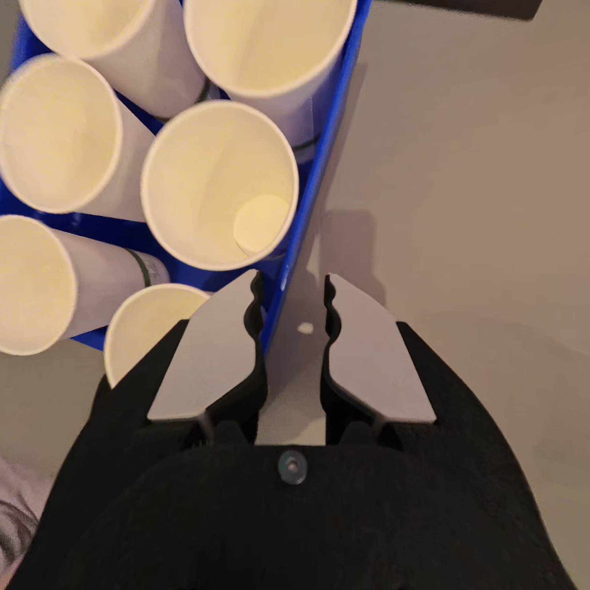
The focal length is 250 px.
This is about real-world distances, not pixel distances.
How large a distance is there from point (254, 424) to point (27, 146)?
0.283 meters

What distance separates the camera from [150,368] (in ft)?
0.239

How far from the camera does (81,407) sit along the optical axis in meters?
0.291

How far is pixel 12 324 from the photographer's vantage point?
17.0 centimetres

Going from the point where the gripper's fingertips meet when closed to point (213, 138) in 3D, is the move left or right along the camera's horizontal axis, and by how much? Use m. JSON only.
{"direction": "left", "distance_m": 0.047}

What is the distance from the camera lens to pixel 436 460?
0.176 ft

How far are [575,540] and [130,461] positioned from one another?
38.1cm

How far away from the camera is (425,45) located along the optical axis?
0.703 ft

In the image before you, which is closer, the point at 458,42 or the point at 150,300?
the point at 150,300

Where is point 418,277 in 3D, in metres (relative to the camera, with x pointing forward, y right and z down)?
(0.225, 0.113, -0.016)

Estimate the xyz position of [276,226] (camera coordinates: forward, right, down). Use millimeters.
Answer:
(176, -13, -49)

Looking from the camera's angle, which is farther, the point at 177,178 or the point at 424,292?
the point at 424,292

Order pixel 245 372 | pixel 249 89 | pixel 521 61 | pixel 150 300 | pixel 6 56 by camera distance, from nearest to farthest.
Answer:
pixel 245 372 → pixel 249 89 → pixel 150 300 → pixel 521 61 → pixel 6 56

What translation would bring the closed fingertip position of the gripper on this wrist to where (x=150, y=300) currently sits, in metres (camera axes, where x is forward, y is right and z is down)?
(0.007, -0.087, 0.014)

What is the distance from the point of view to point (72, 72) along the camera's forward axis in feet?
0.491

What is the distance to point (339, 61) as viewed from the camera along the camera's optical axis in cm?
13.8

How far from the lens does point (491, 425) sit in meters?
0.061

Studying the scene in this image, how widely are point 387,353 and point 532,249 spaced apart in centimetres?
22.4

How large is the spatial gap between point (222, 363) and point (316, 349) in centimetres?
17.8

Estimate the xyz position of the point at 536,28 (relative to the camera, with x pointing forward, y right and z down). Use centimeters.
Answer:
(20.1, 19.6, -21.6)

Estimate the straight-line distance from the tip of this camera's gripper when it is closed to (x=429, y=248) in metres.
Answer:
0.148

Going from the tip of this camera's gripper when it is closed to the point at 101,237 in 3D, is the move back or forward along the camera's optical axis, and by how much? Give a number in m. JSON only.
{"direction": "forward", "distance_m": 0.084}

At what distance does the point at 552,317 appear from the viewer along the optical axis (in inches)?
8.30

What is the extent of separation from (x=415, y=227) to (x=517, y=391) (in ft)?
0.559

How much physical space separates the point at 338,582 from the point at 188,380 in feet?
0.171

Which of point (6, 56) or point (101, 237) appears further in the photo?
point (6, 56)

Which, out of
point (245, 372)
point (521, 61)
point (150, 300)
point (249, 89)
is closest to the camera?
point (245, 372)
